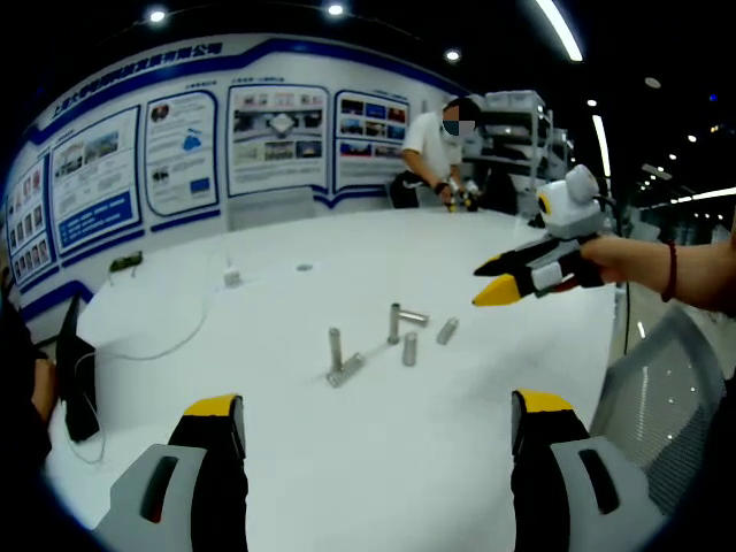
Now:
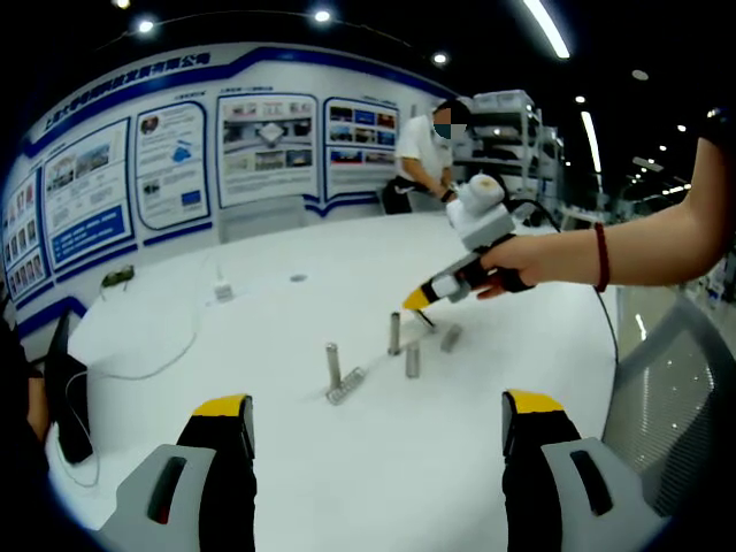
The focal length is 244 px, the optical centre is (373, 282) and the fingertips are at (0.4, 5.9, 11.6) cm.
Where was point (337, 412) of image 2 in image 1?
[337, 395]
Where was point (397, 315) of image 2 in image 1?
[397, 306]
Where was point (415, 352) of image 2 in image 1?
[413, 342]
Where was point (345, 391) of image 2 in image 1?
[346, 374]
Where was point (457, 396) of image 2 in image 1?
[450, 385]
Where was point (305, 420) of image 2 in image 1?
[306, 400]
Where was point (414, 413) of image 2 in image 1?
[409, 398]
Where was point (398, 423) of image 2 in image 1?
[393, 407]
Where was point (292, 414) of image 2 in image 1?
[294, 395]
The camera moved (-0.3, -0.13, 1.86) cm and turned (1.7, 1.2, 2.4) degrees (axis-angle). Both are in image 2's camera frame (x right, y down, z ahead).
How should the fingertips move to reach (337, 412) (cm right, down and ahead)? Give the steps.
In image 1: (337, 395)
Lens distortion: too large to triangulate
Depth by eye: about 21.9 cm
Right of the camera: about -3.6 cm
Down from the camera: about 13.1 cm
From the fingertips = (right, down, depth) - fingertips = (-3.6, 13.1, 21.9) - (0.4, 5.9, 11.6) = (-4.0, 7.2, 10.3) cm
Between the fingers? no
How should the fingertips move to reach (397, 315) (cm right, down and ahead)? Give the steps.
In image 1: (397, 306)
Lens distortion: small
With the camera's turn undone = (397, 306) rotated by (-1.7, -1.2, -2.4) degrees = (393, 312)
Disparity in x = 393 - 397 = -4 px, too small to triangulate
Depth by eye: about 28.4 cm
Right of the camera = (x - centre x) * depth / focal length = (397 - 373) * 28.4 / 244 = 2.8 cm
Down from the camera = (y - centre y) * depth / focal length = (315 - 282) * 28.4 / 244 = 3.8 cm
From the fingertips = (right, down, depth) - fingertips = (2.8, 3.8, 28.4) - (0.4, 5.9, 11.6) = (2.4, -2.1, 16.8) cm
Between the fingers? no
